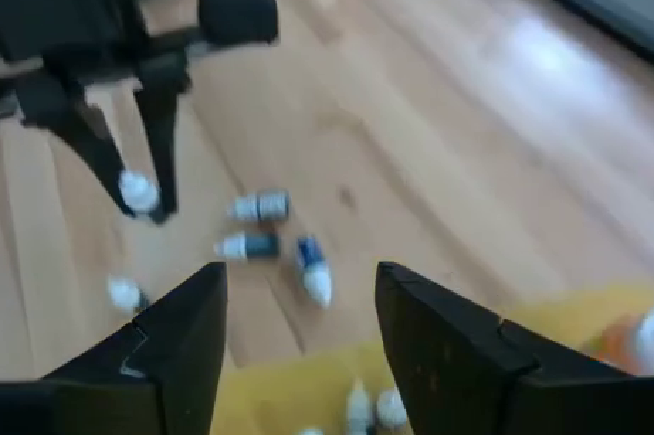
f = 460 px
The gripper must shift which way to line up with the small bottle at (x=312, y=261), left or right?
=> Right
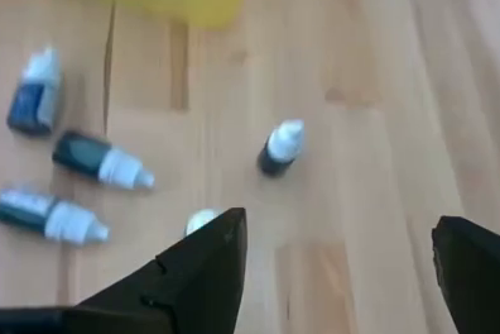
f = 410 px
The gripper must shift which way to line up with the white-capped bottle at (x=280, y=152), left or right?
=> Left
